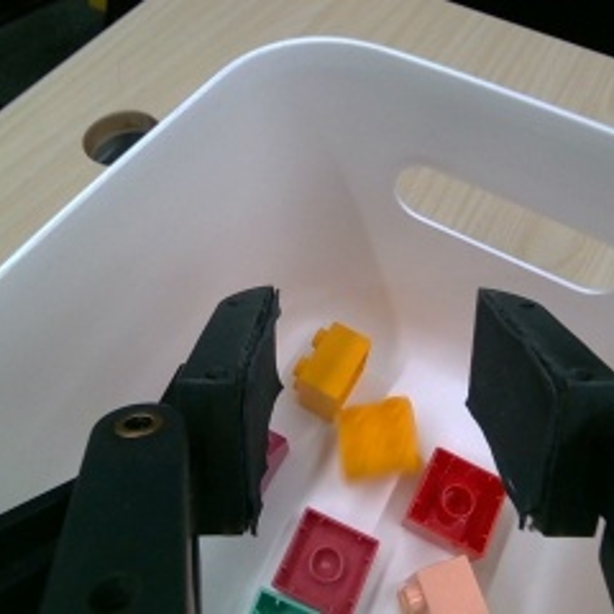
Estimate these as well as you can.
> If I pad the canvas so the bin located at (172,218) ends up centred, which side needs no padding, right or left?
[1] left
[2] right
[2]
> If you covered the left half of this photo with your hand, would most of the bin located at (172,218) still be visible?
[1] no
[2] yes
[1]
